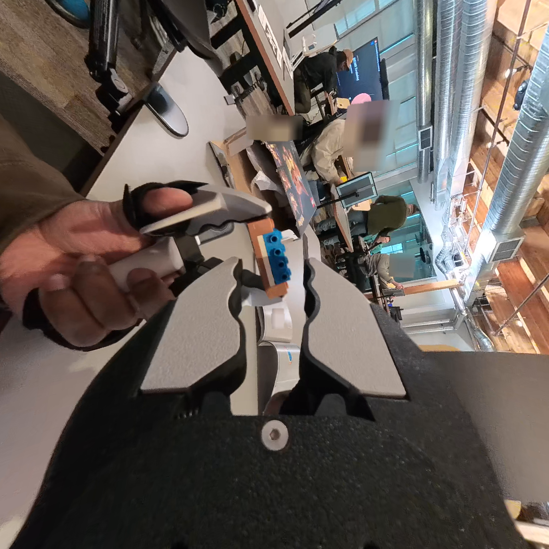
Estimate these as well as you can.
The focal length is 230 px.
- How far off is pixel (238,114) from whoever took this picture?
- 57.6 cm
- Work out which of pixel (120,143) and pixel (218,122) is closer to the camera.
- pixel (120,143)
- What's the distance from my viewpoint to pixel (529,401)?
- 54.2 cm
- Is pixel (531,27) farther from the camera than pixel (16,362), or is it the other way around?
- pixel (531,27)
- What's the as-the-crow-flies distance from pixel (120,143) to pixel (16,362)?
- 24.7 cm
